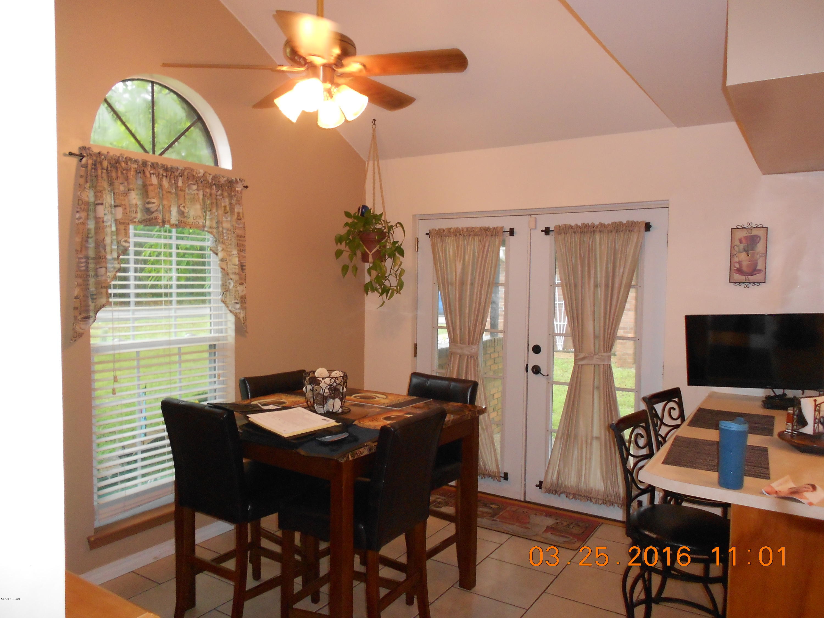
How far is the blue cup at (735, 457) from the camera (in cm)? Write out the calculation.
Endpoints: (735, 418), (734, 489)
True span ≈ 23.3 cm
Span in pixels = √((735 − 734)² + (489 − 418)²) = 71 px
Focal length ≈ 620 px
Depth = focal length × true span ÷ span in pixels = 620 × 23.3 ÷ 71 = 203.5 cm
